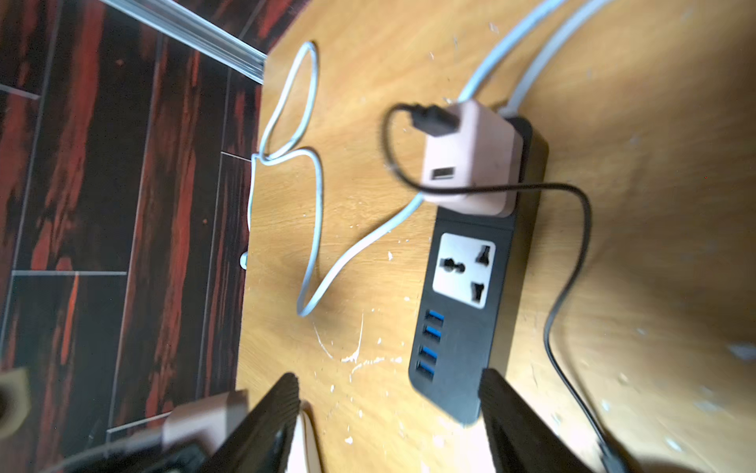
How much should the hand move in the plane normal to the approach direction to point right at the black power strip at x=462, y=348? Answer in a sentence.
In the tool frame, pointing the fingers straight at the black power strip at x=462, y=348 calls for a shift of 1.5 in to the right and 1.2 in down.
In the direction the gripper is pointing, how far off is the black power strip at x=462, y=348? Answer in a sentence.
Ignoring sideways offset, the black power strip at x=462, y=348 is ahead of the fingertips along the tool axis by 1.7 in.
